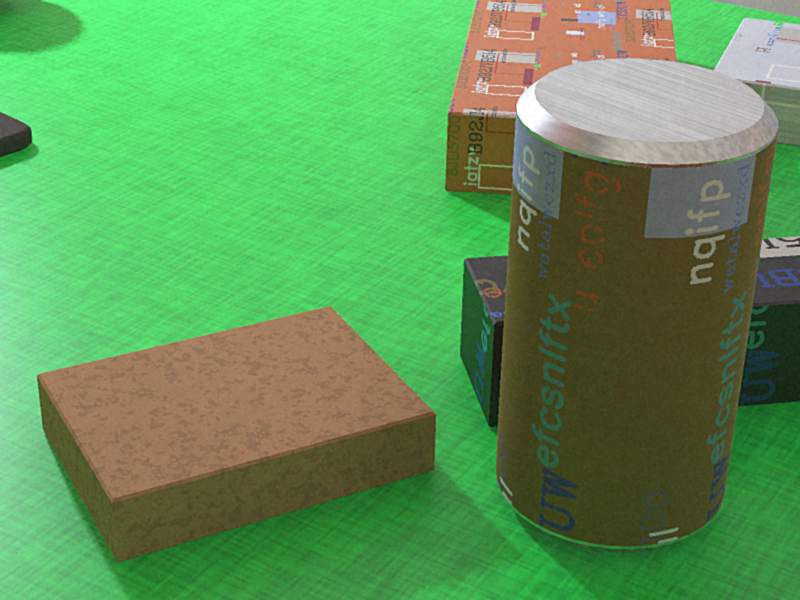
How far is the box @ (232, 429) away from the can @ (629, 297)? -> 12.3 cm
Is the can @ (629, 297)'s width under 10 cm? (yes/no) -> Yes
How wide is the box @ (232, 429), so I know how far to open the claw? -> 10.1 cm
